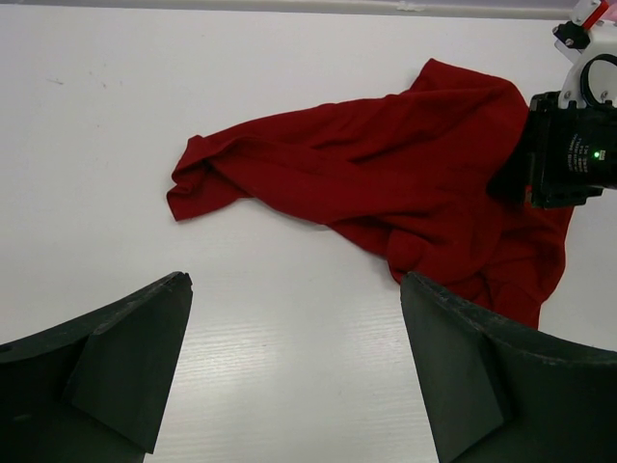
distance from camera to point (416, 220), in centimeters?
38.4
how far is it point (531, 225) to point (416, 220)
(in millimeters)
129
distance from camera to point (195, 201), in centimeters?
39.7
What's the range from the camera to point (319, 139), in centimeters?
43.5
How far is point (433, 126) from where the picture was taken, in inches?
17.7
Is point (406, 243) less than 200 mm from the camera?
No.
